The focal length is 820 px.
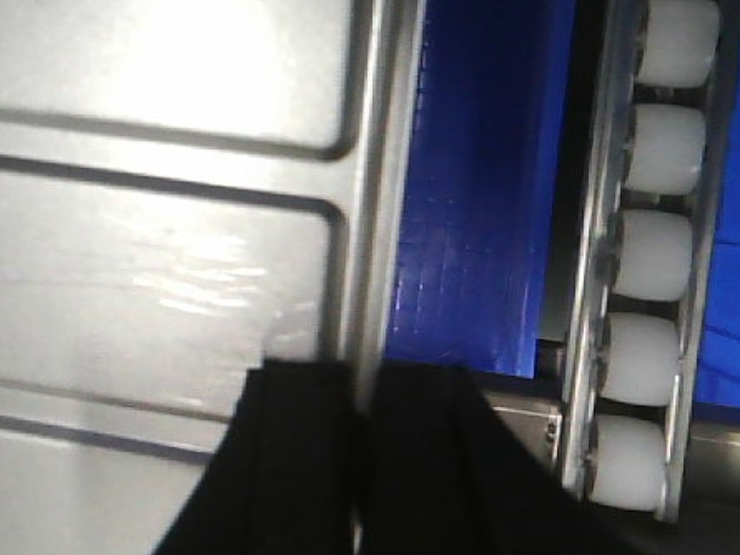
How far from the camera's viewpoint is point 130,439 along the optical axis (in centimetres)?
13.8

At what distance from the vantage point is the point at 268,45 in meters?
0.120

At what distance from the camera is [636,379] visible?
28.0 centimetres

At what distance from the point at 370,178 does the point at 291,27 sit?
0.084 ft

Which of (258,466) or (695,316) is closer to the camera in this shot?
(258,466)

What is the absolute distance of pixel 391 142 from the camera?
0.123 meters

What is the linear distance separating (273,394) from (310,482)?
0.021m

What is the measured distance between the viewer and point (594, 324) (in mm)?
281

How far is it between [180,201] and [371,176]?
3.0 centimetres

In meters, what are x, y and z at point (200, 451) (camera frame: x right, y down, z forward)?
(-0.028, 0.028, 0.138)

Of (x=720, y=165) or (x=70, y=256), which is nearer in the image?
(x=70, y=256)

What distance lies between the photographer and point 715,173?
0.279 meters

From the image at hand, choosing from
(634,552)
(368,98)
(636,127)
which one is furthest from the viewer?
(636,127)

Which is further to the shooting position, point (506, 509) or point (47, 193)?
point (47, 193)

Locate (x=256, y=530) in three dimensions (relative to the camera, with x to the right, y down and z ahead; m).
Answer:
(-0.011, 0.024, 0.081)

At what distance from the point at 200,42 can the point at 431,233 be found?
0.896 feet

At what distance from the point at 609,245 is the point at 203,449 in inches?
7.29

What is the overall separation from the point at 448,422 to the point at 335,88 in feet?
0.168

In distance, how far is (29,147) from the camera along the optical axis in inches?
4.99

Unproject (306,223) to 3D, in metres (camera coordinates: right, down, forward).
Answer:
(-0.010, -0.008, 0.126)

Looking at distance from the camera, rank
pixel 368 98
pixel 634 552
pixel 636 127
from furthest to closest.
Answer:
pixel 636 127 → pixel 368 98 → pixel 634 552

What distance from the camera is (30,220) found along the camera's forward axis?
0.425 feet

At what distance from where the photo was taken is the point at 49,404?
0.450ft
